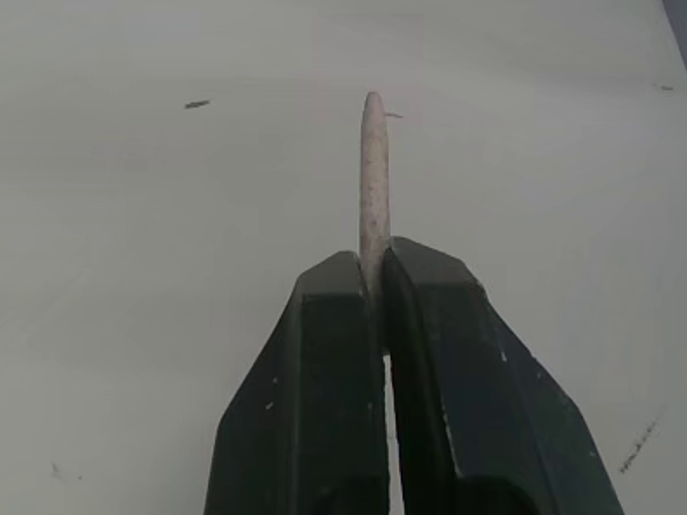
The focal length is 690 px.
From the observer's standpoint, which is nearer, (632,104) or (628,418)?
(628,418)

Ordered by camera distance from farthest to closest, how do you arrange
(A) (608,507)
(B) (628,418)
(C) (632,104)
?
1. (C) (632,104)
2. (B) (628,418)
3. (A) (608,507)

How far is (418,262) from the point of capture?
0.087 m

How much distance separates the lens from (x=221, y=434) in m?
0.070

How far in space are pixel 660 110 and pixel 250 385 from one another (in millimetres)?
202

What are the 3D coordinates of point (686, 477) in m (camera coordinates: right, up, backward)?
(0.077, -0.049, -0.160)

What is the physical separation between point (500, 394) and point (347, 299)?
0.020 meters

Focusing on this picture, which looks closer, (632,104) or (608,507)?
(608,507)

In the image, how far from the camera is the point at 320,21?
0.241m

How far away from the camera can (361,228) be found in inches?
4.05

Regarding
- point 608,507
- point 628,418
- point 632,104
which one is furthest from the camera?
point 632,104

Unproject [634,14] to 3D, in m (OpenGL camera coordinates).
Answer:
(0.111, 0.093, -0.258)

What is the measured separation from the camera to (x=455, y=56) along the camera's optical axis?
23.5 cm

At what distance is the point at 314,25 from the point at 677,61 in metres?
0.130

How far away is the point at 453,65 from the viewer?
23.3 centimetres

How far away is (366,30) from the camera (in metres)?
0.239

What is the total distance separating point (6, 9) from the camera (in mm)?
234

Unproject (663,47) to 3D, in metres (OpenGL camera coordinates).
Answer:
(0.116, 0.076, -0.246)

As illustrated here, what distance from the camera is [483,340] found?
2.84 inches
